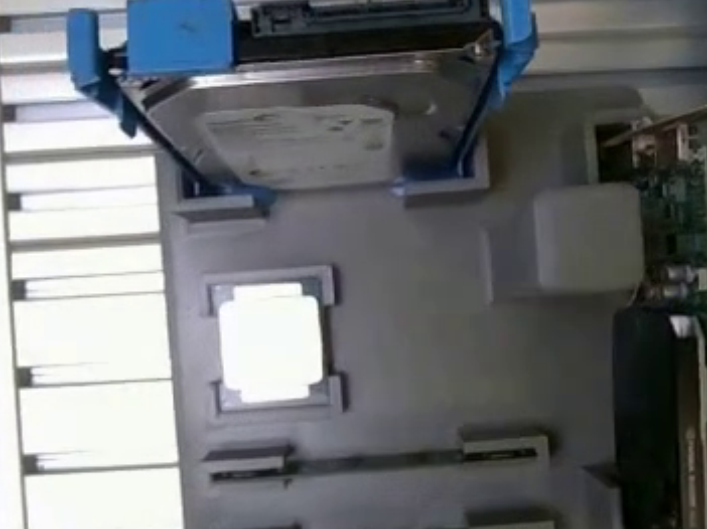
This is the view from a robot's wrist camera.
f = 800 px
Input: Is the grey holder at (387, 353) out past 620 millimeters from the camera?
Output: no
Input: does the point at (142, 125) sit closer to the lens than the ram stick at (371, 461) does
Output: yes
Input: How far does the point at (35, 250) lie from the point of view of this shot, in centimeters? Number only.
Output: 36.3
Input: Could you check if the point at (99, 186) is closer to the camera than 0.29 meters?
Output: no
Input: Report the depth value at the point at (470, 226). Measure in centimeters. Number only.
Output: 35.0
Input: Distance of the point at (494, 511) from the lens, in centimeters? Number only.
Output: 33.9
